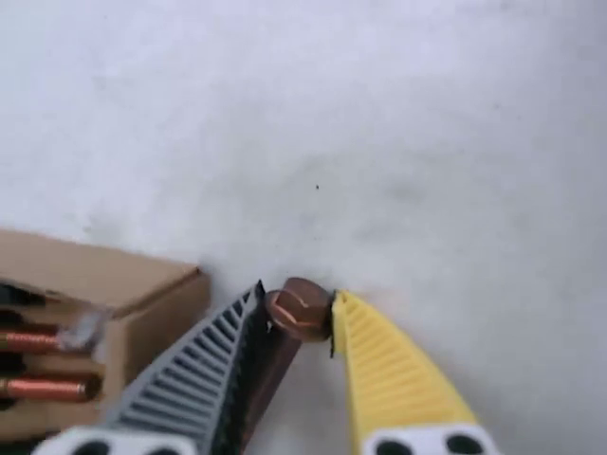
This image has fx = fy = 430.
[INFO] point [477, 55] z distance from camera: 11.7 cm.
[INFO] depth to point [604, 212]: 12.3 cm.
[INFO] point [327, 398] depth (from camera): 15.9 cm.
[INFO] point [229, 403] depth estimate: 8.5 cm.
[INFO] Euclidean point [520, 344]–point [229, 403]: 9.9 cm.
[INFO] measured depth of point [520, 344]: 13.8 cm.
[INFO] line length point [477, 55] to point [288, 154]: 6.0 cm.
